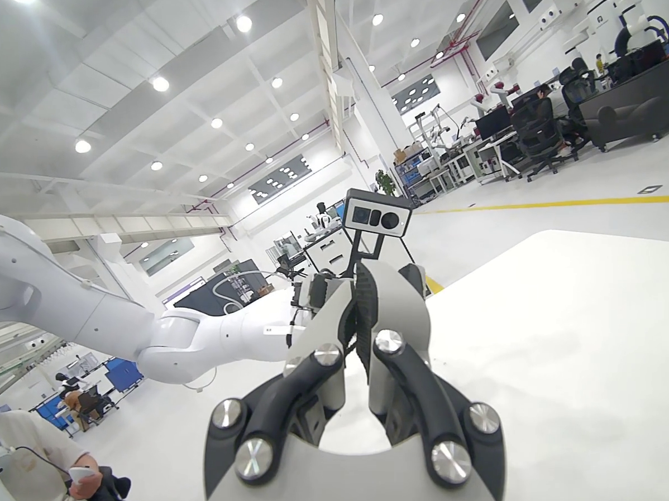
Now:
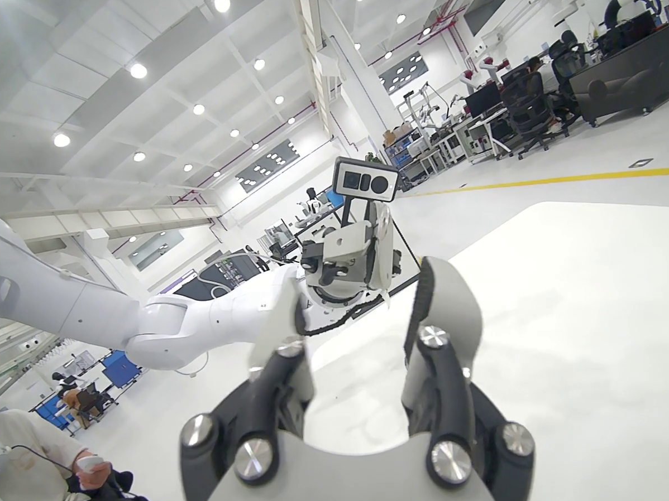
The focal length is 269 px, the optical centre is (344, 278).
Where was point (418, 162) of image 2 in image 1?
[427, 181]
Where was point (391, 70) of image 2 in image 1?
[403, 91]
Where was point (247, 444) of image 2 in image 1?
on the gripper
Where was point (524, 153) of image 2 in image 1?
[533, 176]
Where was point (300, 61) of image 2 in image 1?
[316, 80]
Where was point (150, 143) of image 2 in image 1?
[168, 153]
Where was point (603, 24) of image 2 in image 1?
[613, 52]
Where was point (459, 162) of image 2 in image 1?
[468, 182]
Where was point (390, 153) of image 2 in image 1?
[400, 171]
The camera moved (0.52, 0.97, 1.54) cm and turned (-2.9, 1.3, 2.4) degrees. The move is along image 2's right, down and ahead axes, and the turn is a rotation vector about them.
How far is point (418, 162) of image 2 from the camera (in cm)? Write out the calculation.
Match in image 1: (427, 181)
Lens distortion: small
Without the rotation = (427, 181) rotated by (2.9, -1.3, -2.4) degrees = (417, 163)
Shift in x = 417 - 418 = -1 px, too small to triangulate
Depth by eye ≈ 547.3 cm
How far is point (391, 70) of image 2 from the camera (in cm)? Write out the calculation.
Match in image 1: (403, 91)
Lens distortion: small
Without the rotation = (403, 91) rotated by (2.9, -1.3, -2.4) degrees = (390, 69)
Shift in x = 390 - 391 = -1 px, too small to triangulate
Depth by eye ≈ 538.8 cm
